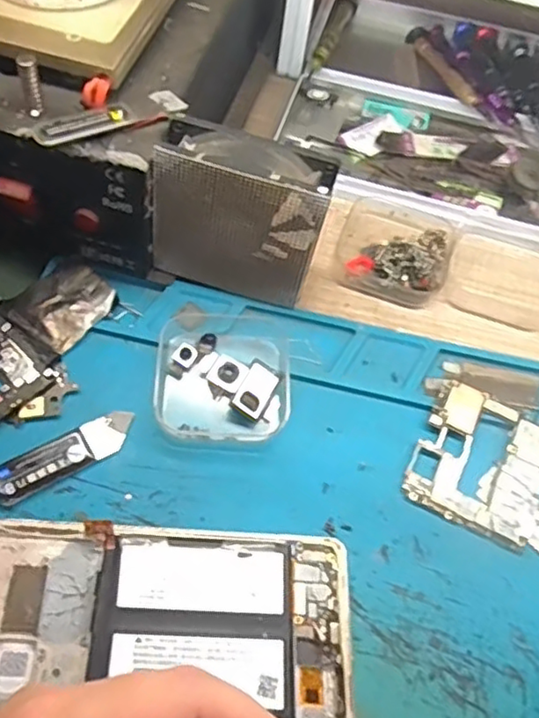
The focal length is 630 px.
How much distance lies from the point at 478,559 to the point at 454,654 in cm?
4.2

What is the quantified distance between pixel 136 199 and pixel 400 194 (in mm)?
178

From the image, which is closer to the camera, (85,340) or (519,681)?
(519,681)

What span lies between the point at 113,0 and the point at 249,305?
6.31 inches

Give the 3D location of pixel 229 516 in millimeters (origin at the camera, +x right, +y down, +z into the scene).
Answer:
(-18, 69, 280)

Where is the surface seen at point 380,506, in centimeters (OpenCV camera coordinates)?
(5.0, 6.6, 29.2)

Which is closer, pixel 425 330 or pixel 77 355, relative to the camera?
pixel 77 355

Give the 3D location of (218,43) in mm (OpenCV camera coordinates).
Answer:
(-28, -170, 336)

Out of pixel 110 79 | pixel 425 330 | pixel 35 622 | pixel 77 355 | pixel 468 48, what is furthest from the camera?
pixel 468 48

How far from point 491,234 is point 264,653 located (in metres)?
0.270

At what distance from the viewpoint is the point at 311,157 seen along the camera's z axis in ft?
0.937

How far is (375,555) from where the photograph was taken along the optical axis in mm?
280

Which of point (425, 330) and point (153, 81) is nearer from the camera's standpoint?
point (153, 81)

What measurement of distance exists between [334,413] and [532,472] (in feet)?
0.308

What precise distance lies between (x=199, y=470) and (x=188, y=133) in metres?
0.154

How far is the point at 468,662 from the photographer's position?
0.864 ft

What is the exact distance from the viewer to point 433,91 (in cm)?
45.2

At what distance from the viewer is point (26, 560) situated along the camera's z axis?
0.837 ft

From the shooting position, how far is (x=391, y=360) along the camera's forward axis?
331mm

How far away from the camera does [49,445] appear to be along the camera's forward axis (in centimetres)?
28.2

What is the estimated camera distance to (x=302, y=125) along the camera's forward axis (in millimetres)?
421

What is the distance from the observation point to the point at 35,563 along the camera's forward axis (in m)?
0.255

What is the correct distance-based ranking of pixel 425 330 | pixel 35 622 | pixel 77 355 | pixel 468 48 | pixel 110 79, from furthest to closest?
pixel 468 48 → pixel 425 330 → pixel 77 355 → pixel 110 79 → pixel 35 622
